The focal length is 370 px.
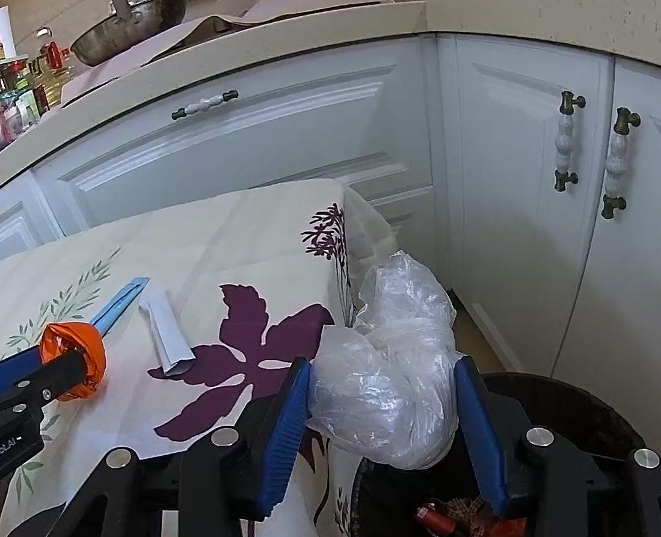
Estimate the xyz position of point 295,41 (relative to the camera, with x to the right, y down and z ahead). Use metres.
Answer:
(-0.069, -0.363, 0.517)

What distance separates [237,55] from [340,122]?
0.222 metres

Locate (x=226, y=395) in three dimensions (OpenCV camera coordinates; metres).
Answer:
(-0.054, 0.063, 0.176)

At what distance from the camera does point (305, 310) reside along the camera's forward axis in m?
0.214

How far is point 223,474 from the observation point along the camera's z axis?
6.6 cm

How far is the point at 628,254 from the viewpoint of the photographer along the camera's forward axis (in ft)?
0.970

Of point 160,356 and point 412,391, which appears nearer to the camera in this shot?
point 412,391

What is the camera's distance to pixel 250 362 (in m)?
0.191

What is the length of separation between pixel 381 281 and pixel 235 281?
0.145 meters

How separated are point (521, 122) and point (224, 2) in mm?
948

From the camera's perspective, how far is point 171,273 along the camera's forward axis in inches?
11.21

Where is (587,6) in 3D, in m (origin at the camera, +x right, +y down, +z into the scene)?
(0.216, -0.240, 0.207)

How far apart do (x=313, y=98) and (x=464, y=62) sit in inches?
10.27

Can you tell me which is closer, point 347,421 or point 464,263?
point 347,421

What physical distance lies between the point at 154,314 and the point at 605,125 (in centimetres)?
42.5

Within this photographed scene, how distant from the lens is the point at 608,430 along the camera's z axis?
0.839 ft

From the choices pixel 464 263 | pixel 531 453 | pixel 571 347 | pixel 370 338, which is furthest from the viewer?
pixel 464 263

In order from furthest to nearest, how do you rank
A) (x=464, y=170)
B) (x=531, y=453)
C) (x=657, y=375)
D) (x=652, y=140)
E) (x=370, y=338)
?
(x=464, y=170)
(x=657, y=375)
(x=652, y=140)
(x=370, y=338)
(x=531, y=453)

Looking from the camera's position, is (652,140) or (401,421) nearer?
(401,421)

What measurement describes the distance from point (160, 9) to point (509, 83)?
72.8cm

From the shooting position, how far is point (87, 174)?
0.576 m

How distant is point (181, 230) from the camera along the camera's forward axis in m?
0.347

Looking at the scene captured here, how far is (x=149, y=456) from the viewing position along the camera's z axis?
153 mm
